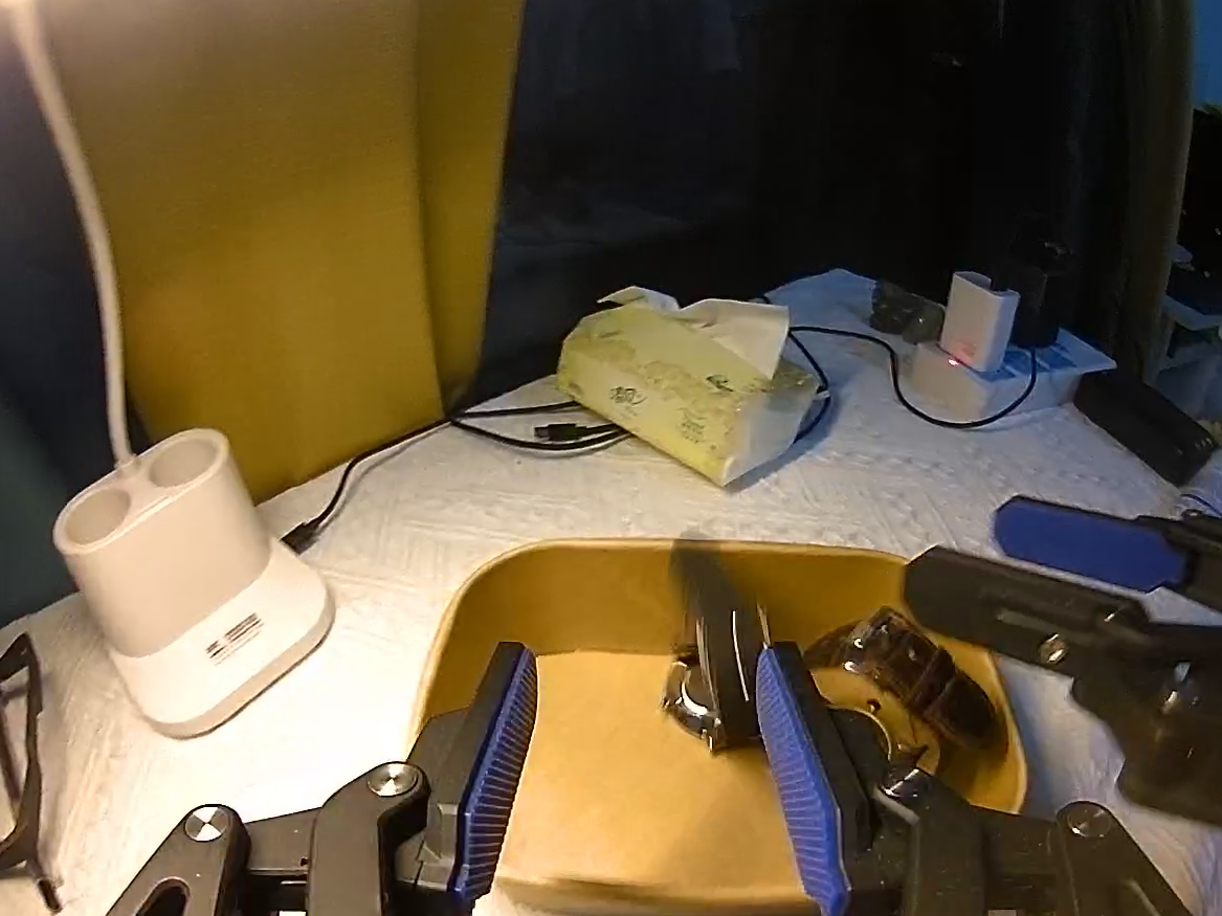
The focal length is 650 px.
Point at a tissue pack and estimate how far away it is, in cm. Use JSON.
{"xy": [650, 369], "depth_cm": 32.0}
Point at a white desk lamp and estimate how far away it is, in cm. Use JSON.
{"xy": [161, 543], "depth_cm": 20.2}
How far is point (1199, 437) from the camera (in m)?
0.334
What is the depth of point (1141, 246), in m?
0.678
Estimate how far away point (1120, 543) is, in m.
0.141
